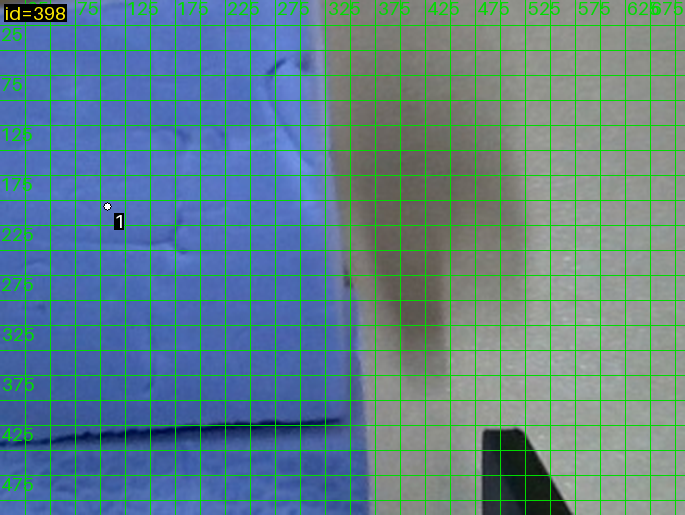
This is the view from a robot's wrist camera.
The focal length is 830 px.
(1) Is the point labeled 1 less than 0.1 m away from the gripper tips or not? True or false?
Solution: true
